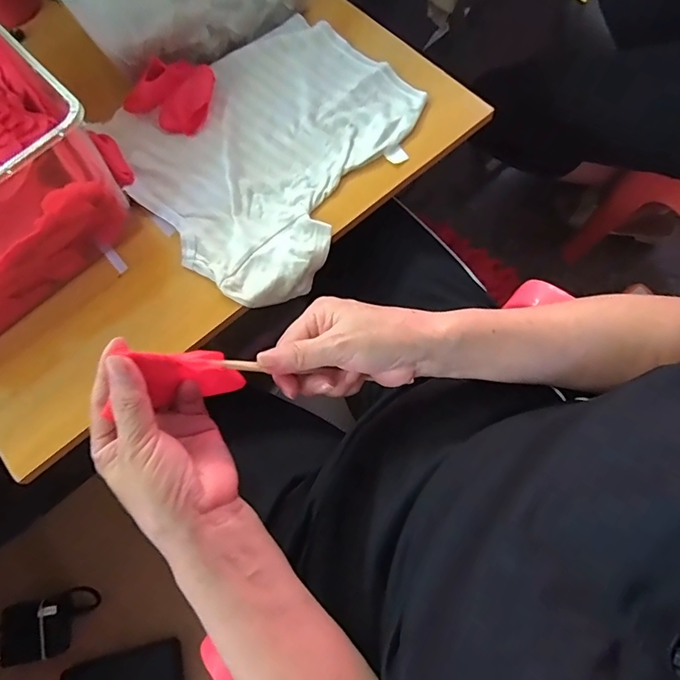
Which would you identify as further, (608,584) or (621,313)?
(621,313)

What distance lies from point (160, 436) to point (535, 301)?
348 millimetres

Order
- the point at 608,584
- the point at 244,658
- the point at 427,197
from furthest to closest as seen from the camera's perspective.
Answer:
the point at 427,197 → the point at 244,658 → the point at 608,584

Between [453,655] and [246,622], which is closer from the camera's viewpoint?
[453,655]

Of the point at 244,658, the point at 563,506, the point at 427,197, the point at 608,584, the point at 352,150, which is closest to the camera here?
the point at 608,584

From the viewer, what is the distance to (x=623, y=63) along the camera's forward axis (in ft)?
2.15

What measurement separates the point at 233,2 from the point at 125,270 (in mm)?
323

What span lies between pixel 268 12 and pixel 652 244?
2.844ft

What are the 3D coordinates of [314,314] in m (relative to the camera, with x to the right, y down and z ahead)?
(-0.019, -0.019, 0.331)

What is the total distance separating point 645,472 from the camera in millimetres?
199

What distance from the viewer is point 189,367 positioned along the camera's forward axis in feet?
0.95

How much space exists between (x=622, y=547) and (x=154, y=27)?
586 millimetres

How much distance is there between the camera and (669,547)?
0.597 feet

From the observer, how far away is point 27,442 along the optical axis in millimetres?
414

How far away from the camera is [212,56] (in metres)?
0.53

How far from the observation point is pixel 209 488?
0.28 metres

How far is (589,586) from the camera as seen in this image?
187mm

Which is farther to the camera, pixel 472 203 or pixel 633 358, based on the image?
pixel 472 203

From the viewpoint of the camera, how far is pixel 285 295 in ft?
1.51

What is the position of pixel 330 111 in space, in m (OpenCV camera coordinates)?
(-0.010, -0.254, 0.503)

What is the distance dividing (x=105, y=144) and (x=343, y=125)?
0.25 metres

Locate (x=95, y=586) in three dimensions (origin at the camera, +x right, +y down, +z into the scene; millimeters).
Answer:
(-348, 350, 643)

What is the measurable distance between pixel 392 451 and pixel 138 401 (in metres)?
0.19
